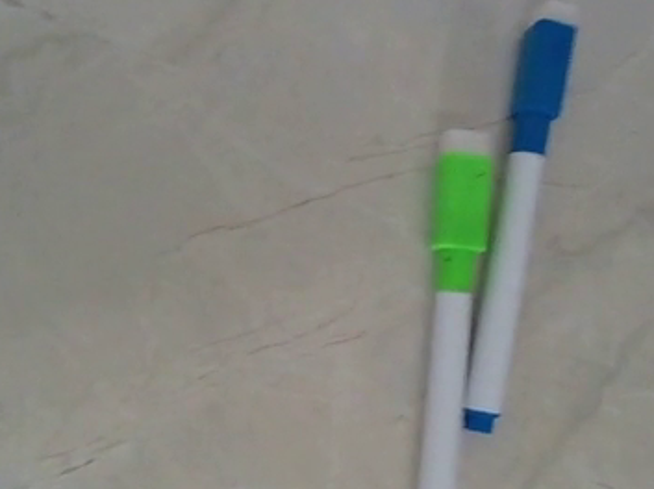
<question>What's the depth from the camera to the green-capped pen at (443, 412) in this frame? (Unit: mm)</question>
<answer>Estimated at 181 millimeters.</answer>
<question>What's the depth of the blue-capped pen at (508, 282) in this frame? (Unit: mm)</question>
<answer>Estimated at 185 millimeters.</answer>
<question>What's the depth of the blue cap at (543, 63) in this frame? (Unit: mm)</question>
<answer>Estimated at 186 millimeters.</answer>
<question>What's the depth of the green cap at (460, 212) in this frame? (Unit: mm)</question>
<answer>Estimated at 182 millimeters.</answer>
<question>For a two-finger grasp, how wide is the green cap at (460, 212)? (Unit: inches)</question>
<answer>It's about 0.5 inches across.</answer>
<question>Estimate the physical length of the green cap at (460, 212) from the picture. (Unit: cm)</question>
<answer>It measures roughly 4.1 centimeters.</answer>
